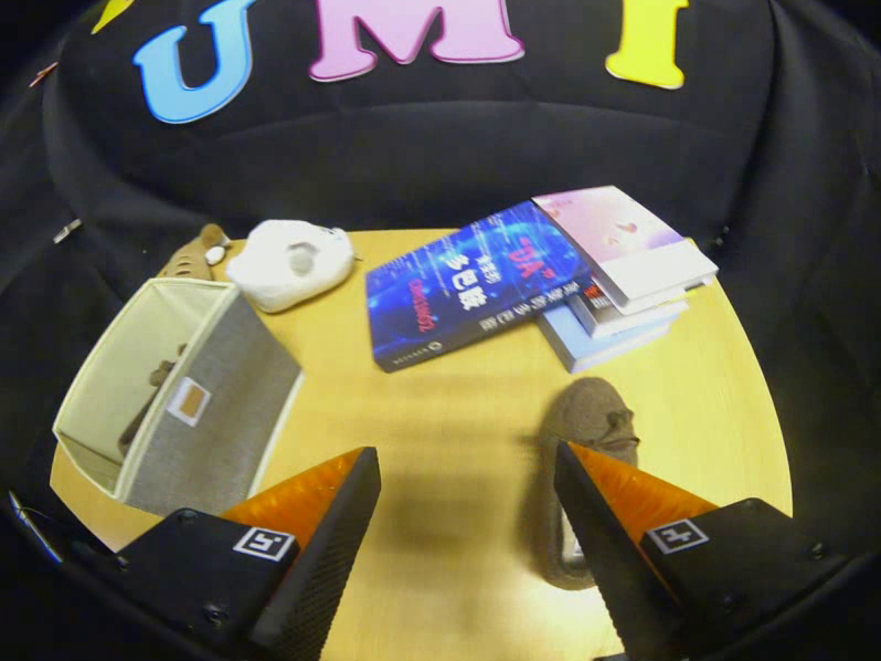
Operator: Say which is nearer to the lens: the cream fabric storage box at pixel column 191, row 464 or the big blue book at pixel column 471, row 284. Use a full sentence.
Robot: Looking at the cream fabric storage box at pixel column 191, row 464 and the big blue book at pixel column 471, row 284, the camera sits closer to the cream fabric storage box.
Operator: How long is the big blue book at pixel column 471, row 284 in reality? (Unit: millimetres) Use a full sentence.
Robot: Measured end to end, the big blue book at pixel column 471, row 284 is approximately 268 mm.
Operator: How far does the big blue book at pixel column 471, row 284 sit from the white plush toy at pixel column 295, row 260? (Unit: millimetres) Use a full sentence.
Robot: The distance from the white plush toy at pixel column 295, row 260 to the big blue book at pixel column 471, row 284 is 240 mm.
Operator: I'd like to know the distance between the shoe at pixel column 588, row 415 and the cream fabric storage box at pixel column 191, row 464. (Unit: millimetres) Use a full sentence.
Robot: The estimated distance from the cream fabric storage box at pixel column 191, row 464 to the shoe at pixel column 588, row 415 is 365 mm.
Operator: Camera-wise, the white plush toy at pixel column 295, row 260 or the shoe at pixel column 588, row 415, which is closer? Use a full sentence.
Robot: Weighing the white plush toy at pixel column 295, row 260 against the shoe at pixel column 588, row 415 for camera distance, the nearer is the shoe.
